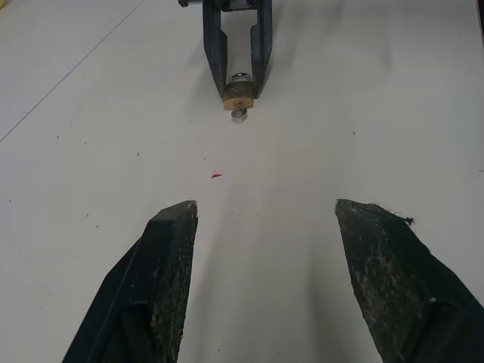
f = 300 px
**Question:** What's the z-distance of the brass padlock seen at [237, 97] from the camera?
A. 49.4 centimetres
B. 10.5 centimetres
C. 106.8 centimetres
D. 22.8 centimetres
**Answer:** D.

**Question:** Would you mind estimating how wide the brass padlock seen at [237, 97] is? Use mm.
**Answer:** 23 millimetres

